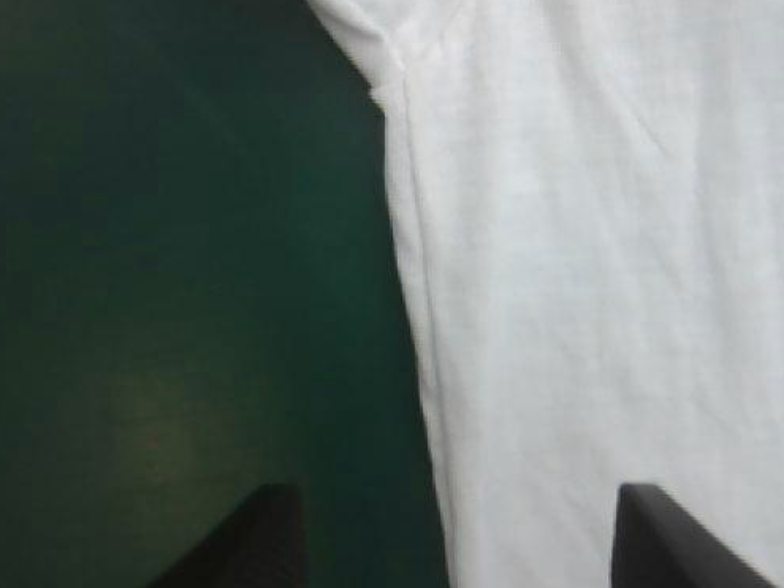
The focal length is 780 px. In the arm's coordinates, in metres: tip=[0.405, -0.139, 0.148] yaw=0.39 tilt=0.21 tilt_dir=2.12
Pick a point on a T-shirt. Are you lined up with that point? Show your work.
T-shirt: pixel (678, 210)
Spot straight below the gripper: (471, 422)
Offset right in the image ≈ 0.048 m
Offset up in the image ≈ 0.048 m
Image right, in the arm's axes = (cos(yaw), sin(yaw)) = (cos(0.39), sin(0.39)) = (0.925, 0.380)
Image up, in the arm's axes = (-sin(yaw), cos(yaw)) = (-0.380, 0.925)
Move = offset right * image right + offset up * image up = 0.048 * (0.925, 0.380) + 0.048 * (-0.380, 0.925) = (0.026, 0.063) m
Goal = tip + move = (0.405, -0.139) + (0.026, 0.063) = (0.431, -0.076) m
Length of the move = sqrt(0.026^2 + 0.063^2) = 0.068 m
Lined up (within 0.02 m)? 0.068 >= 0.02, so no
